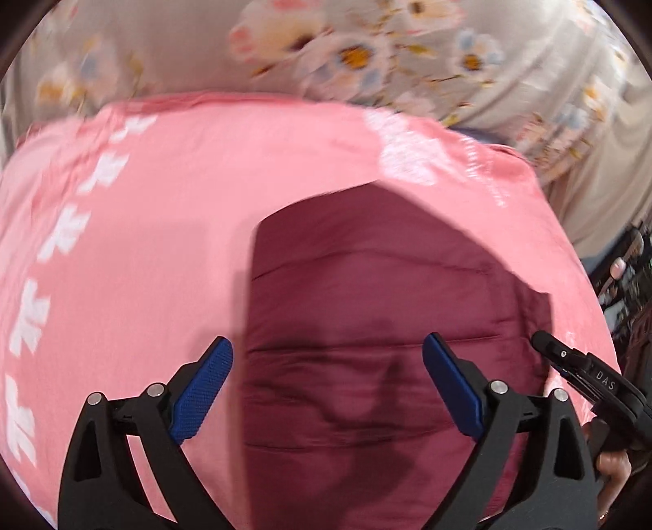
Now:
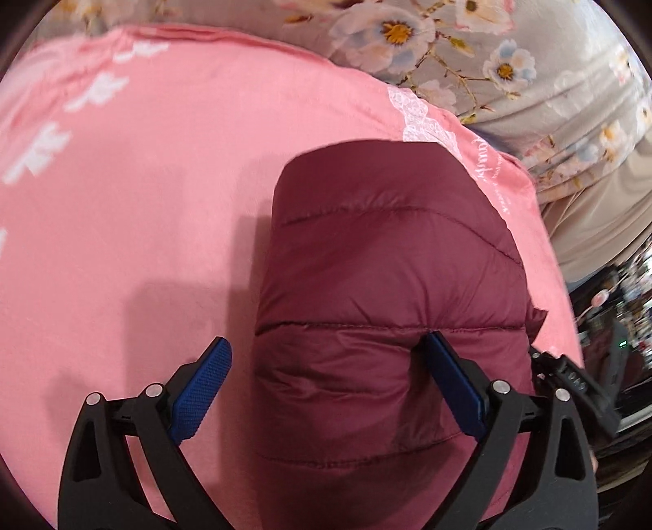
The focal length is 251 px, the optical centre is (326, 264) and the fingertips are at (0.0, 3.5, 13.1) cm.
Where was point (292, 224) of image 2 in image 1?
[263, 276]
